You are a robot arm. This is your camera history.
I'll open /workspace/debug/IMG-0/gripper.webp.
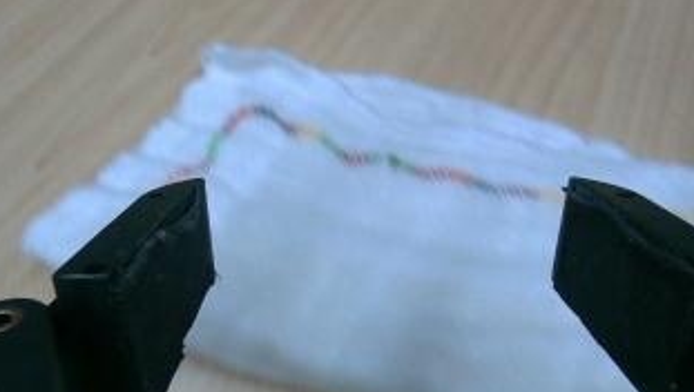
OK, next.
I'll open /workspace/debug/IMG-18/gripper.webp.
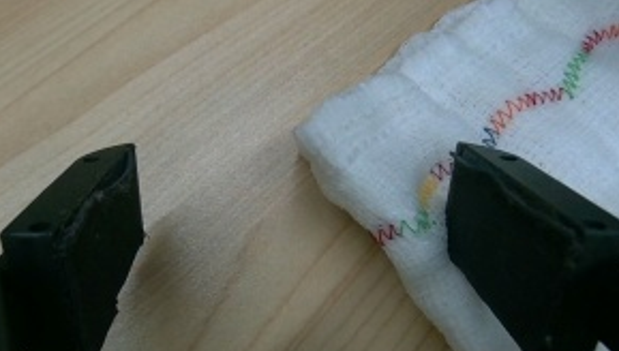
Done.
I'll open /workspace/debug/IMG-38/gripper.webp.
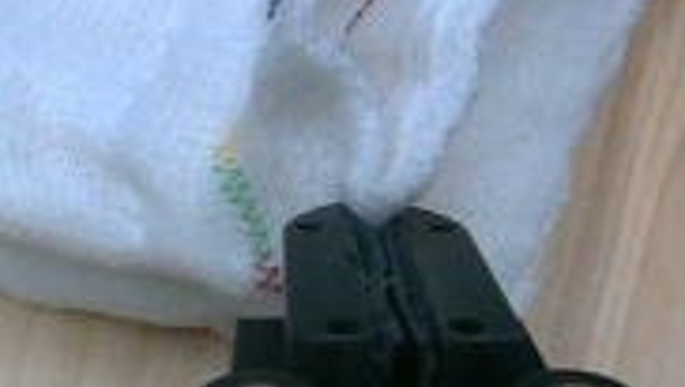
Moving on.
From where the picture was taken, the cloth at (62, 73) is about 13.0 centimetres away.
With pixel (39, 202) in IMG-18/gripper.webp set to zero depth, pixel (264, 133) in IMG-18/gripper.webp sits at 5.2 centimetres.
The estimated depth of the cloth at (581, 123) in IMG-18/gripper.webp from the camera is 11.3 centimetres.
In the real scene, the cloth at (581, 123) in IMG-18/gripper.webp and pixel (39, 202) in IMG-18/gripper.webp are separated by 11.4 centimetres, point to point.
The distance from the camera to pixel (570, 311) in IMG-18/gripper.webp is 6.9 centimetres.
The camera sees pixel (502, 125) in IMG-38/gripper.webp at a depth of 14.5 centimetres.
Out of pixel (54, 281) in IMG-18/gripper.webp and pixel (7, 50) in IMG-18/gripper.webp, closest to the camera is pixel (54, 281) in IMG-18/gripper.webp.
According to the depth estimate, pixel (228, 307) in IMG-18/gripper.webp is 10.2 centimetres from the camera.
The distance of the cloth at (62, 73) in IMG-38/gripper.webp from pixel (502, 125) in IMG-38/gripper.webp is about 7.4 centimetres.
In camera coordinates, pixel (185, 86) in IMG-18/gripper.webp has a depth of 12.3 centimetres.
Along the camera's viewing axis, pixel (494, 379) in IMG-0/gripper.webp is 15.6 centimetres out.
